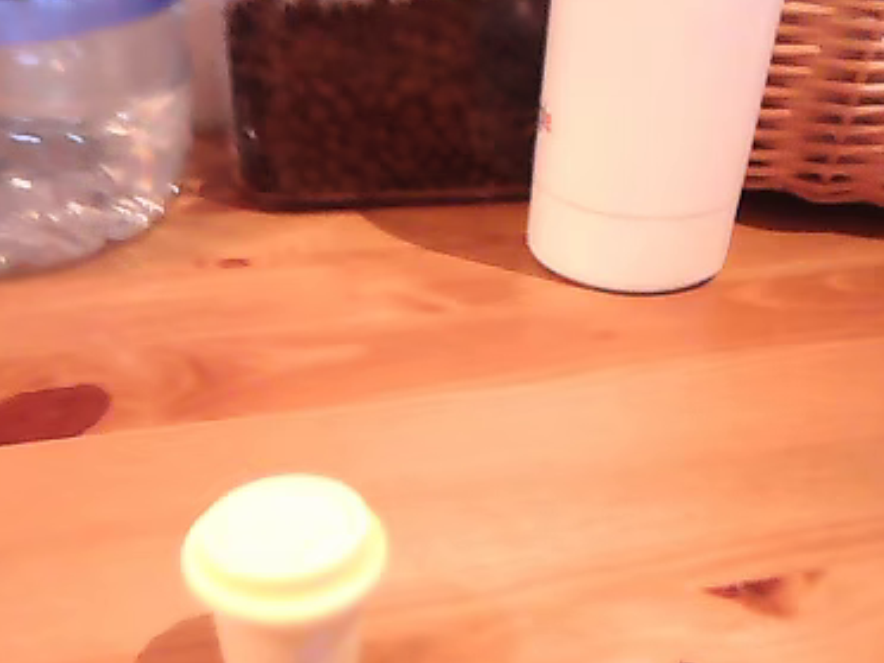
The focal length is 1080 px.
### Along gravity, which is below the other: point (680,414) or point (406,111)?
The one that's lower is point (680,414).

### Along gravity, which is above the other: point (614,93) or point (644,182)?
Of point (614,93) and point (644,182), point (614,93) is higher.

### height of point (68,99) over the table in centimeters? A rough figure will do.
Relative to the table, the height of point (68,99) is 6 cm.

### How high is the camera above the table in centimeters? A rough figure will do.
The camera is 16 cm above the table.

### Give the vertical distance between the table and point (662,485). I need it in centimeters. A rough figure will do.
Relative to the table, the height of point (662,485) is 0 cm.

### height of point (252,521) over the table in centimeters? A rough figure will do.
Measured up from the table, point (252,521) is at 4 cm.

